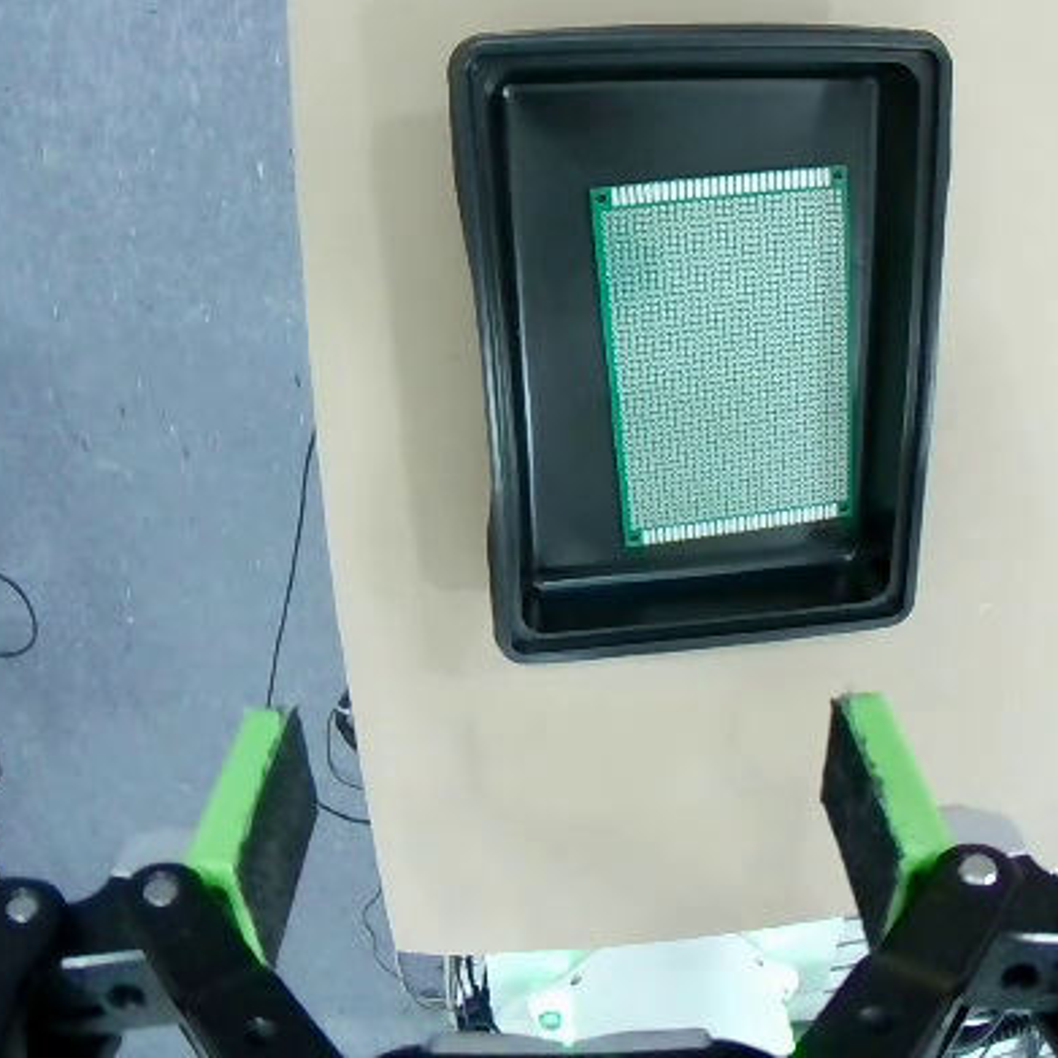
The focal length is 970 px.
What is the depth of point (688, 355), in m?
0.303
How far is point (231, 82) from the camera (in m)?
1.056
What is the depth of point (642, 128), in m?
0.276
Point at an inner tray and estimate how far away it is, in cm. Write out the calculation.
Pixel: (564, 112)
Edges: (482, 350), (936, 318)
Size in the image = √((936 − 482)² + (350 − 318)²) = 455 px
True size ≈ 13.3 cm
Depth = focal length × true size / size in the image = 970 × 13.3 / 455 = 28.4 cm
